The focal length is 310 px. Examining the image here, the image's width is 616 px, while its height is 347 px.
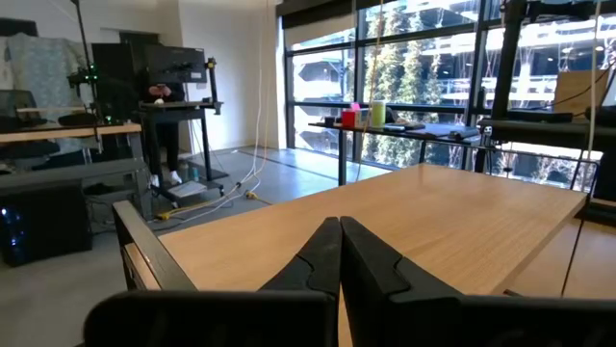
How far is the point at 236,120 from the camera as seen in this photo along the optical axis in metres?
4.929

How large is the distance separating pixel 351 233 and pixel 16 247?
110.30 inches

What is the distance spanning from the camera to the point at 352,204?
0.994ft

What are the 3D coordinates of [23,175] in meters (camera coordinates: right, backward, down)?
(-2.041, -2.190, -0.006)

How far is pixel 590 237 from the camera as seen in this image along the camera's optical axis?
21.11 inches

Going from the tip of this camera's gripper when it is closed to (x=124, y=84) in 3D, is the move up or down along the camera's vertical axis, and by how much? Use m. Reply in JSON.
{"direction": "up", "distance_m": 0.866}

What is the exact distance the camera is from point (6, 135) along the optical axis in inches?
82.55

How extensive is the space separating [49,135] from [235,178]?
1864 mm

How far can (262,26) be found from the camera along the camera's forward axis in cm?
491.6

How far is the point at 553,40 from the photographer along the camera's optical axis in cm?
250.5

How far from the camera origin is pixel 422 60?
11.552 feet

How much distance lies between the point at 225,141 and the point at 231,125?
0.847 feet

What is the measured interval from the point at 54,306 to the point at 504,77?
242.4 cm

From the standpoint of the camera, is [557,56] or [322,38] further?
[322,38]

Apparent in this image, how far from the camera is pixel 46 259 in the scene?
2.119 meters

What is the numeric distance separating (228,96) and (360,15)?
7.317 feet

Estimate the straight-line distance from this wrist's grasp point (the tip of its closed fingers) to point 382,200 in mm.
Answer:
210

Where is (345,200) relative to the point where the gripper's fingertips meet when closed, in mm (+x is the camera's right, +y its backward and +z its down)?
(25, -209, 5)

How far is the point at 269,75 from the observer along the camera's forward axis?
5093 millimetres

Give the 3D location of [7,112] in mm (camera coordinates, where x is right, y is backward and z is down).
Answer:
(-2397, -2438, -508)

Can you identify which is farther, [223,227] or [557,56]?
[557,56]

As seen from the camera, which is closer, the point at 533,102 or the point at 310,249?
the point at 310,249

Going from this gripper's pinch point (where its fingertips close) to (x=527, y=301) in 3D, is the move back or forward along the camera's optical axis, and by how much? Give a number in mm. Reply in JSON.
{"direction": "back", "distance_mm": 74}

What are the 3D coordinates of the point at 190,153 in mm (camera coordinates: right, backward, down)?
(-1441, -3710, -274)

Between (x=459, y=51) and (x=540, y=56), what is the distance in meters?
0.783

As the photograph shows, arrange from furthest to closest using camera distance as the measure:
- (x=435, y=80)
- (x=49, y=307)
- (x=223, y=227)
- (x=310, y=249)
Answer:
(x=435, y=80) → (x=49, y=307) → (x=223, y=227) → (x=310, y=249)

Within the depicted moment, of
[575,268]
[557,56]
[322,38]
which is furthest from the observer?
[322,38]
